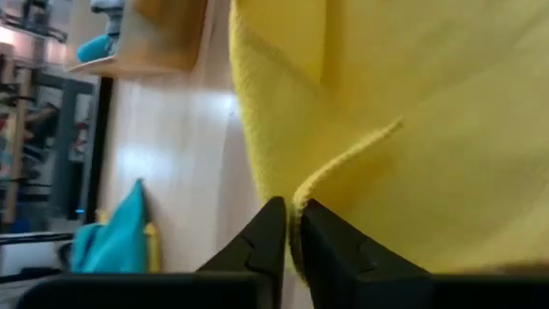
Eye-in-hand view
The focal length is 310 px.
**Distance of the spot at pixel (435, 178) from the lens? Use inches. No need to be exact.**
Estimated at 4 in.

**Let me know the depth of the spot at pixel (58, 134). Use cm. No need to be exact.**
254 cm from the camera.

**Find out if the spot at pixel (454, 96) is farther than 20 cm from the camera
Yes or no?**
no

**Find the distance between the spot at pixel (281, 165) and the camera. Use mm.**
Roughly 120 mm.

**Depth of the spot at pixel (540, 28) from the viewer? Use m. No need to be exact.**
About 0.10 m.

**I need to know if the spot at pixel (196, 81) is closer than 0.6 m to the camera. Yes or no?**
yes

